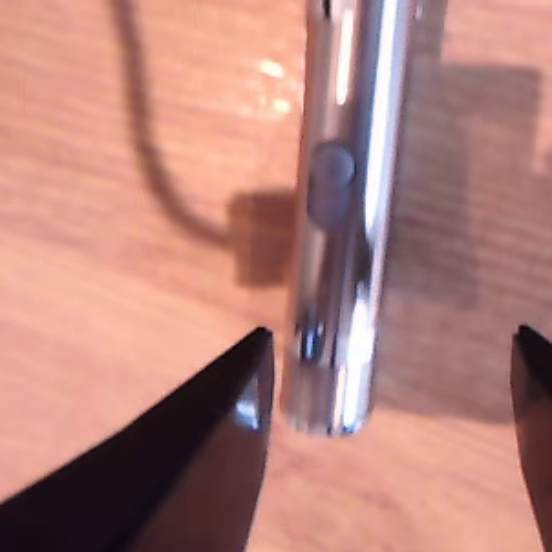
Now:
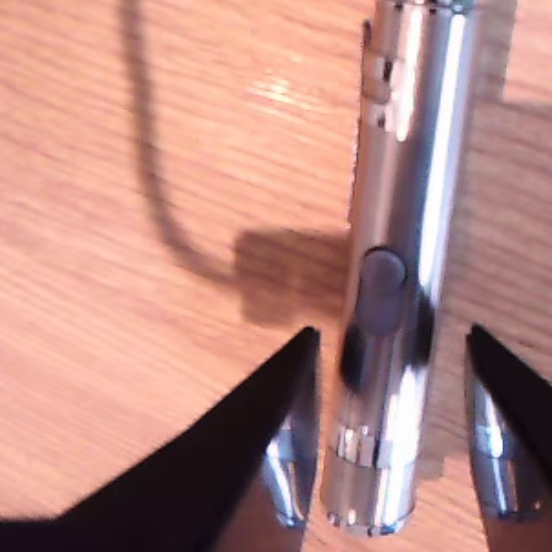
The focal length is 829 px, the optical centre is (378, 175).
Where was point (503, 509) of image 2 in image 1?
on the gripper
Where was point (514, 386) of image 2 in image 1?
on the gripper
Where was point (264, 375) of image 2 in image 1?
on the gripper
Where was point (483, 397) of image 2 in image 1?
on the gripper
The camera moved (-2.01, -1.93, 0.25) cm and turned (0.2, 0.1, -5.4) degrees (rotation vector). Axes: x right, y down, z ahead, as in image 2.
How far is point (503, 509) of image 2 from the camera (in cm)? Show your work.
Same point in image 1: it moves with the camera, so can't triangulate
Estimated depth ≈ 10.6 cm
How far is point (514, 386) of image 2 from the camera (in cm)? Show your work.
Same point in image 1: it moves with the camera, so can't triangulate
Estimated depth ≈ 10.8 cm
